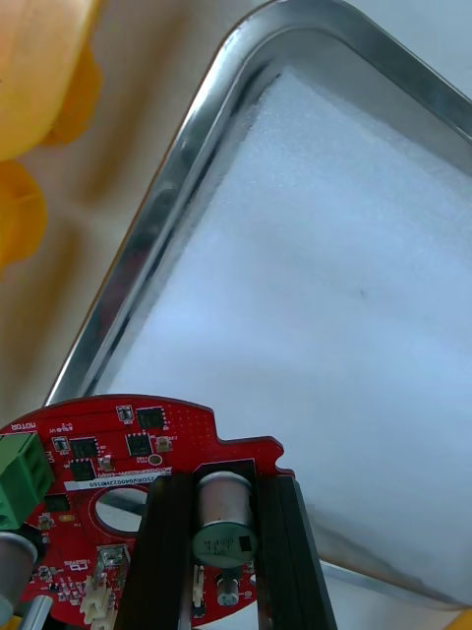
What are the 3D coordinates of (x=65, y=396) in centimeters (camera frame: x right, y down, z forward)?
(-8.0, 4.5, 19.2)

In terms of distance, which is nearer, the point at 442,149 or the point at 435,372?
the point at 442,149

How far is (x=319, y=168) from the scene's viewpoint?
0.184m

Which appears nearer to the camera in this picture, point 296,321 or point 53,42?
point 53,42

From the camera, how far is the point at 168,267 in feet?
0.642

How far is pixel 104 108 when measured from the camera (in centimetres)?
17.1

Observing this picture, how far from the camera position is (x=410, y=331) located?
0.723 feet

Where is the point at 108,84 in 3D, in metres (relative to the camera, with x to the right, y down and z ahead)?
(-0.052, -0.097, 0.168)

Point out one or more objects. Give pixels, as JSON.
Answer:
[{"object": "board", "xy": [118, 442]}]

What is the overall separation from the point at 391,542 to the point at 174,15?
35.2 centimetres

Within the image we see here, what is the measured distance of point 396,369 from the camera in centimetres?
22.9

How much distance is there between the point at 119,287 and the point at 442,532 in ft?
0.958

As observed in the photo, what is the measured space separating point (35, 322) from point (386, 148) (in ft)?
0.648

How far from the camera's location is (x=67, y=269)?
19.5cm

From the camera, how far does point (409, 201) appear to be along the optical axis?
0.193m

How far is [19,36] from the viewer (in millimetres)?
104

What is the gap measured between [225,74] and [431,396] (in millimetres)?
213

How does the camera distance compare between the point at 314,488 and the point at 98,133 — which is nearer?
the point at 98,133
